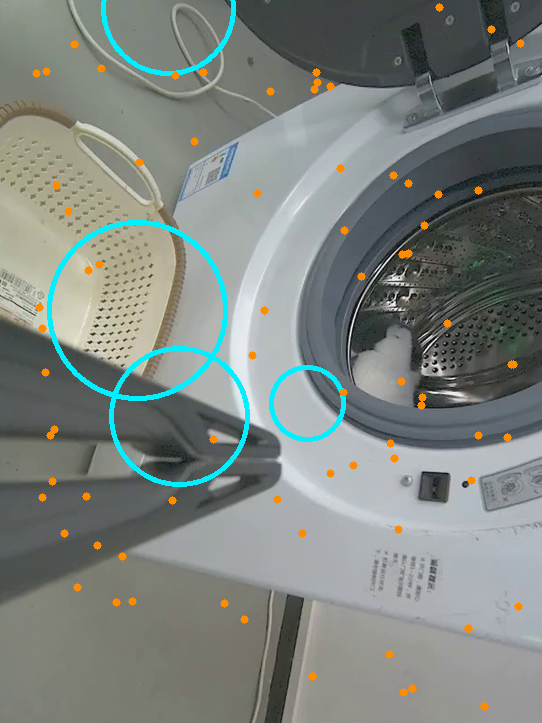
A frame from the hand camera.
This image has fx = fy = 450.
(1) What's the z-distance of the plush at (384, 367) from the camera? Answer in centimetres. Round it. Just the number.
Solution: 60
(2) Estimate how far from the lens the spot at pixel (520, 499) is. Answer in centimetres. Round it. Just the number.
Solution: 28
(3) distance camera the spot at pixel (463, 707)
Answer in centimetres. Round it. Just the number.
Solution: 61
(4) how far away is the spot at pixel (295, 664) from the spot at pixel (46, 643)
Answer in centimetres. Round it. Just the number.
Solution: 50
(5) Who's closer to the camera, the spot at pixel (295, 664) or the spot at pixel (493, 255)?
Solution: spot at pixel (493, 255)
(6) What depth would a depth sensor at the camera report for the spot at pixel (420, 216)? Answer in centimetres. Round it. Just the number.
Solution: 56
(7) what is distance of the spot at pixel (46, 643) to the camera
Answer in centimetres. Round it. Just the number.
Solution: 52
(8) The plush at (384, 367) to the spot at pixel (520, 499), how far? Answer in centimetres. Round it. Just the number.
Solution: 33
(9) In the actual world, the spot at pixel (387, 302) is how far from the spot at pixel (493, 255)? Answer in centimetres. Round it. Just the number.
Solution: 15
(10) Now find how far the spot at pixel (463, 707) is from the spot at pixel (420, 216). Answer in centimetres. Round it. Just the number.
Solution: 73
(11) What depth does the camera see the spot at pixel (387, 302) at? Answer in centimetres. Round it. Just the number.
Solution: 64
